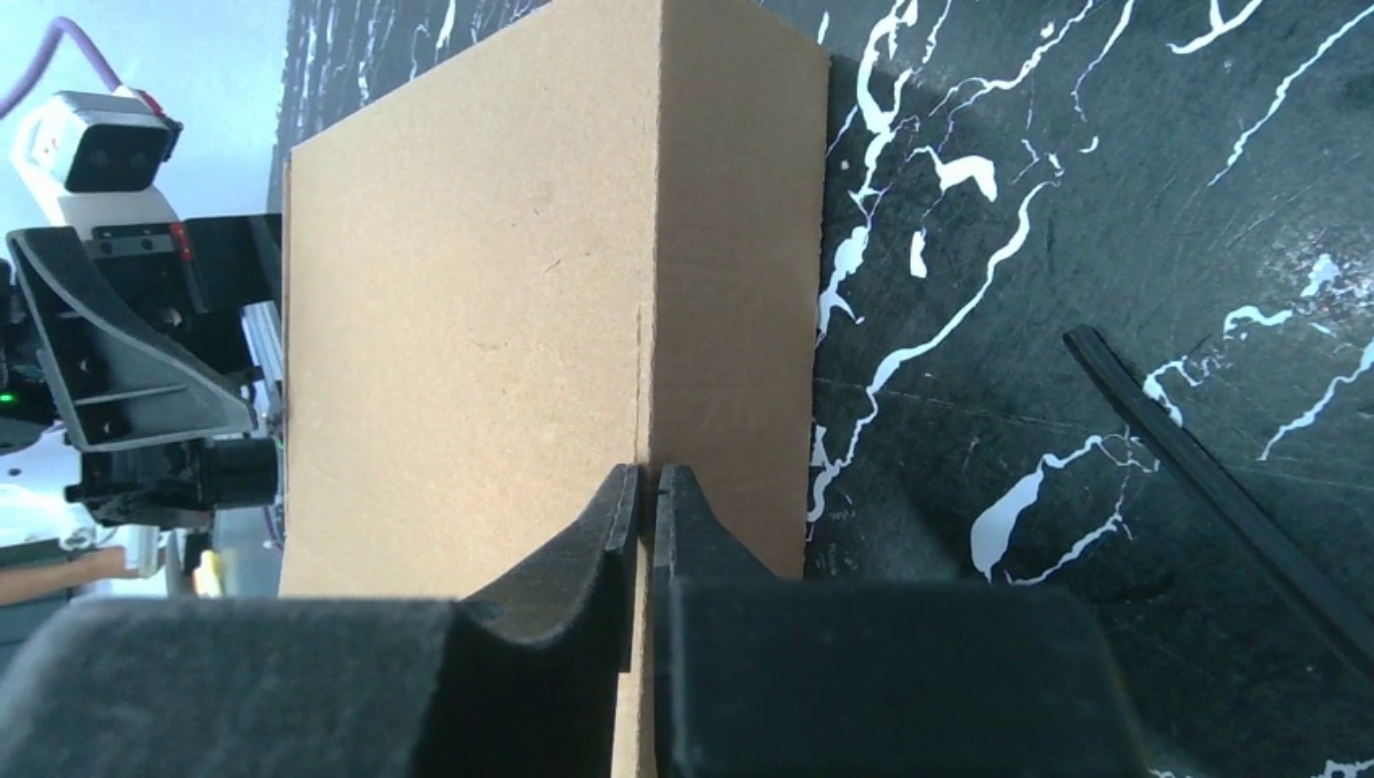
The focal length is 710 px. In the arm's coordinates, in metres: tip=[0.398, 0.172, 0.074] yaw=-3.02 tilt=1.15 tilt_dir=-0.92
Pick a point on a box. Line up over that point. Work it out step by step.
Box: pixel (486, 294)
Going straight down, the gripper lands at: (757, 471)
Gap right in the picture ≈ -0.069 m
Gap up in the picture ≈ 0.049 m
Picture right, in the arm's axes = (cos(yaw), sin(yaw)) = (cos(-3.02), sin(-3.02)) = (-0.993, -0.121)
Picture up, in the arm's axes = (-sin(yaw), cos(yaw)) = (0.121, -0.993)
Move = gap right × picture right + gap up × picture up = -0.069 × (-0.993, -0.121) + 0.049 × (0.121, -0.993) = (0.074, -0.040) m
New position = tip + move = (0.398, 0.172) + (0.074, -0.040) = (0.472, 0.132) m
Length of the move = √(0.074² + (-0.040)²) = 0.084 m
Lined up before the move (within 0.02 m)? 0.084 ≥ 0.02, so no
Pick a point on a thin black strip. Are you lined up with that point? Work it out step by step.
Thin black strip: pixel (1216, 472)
Going straight down, the gripper lands at: (757, 471)
Gap right in the picture ≈ 0.088 m
Gap up in the picture ≈ 0.003 m
Picture right, in the arm's axes = (cos(yaw), sin(yaw)) = (cos(-3.02), sin(-3.02)) = (-0.993, -0.121)
Picture up, in the arm's axes = (-sin(yaw), cos(yaw)) = (0.121, -0.993)
Move = gap right × picture right + gap up × picture up = 0.088 × (-0.993, -0.121) + 0.003 × (0.121, -0.993) = (-0.087, -0.014) m
New position = tip + move = (0.398, 0.172) + (-0.087, -0.014) = (0.311, 0.158) m
Length of the move = √((-0.087)² + (-0.014)²) = 0.088 m
Lined up (within 0.02 m)? 0.088 ≥ 0.02, so no
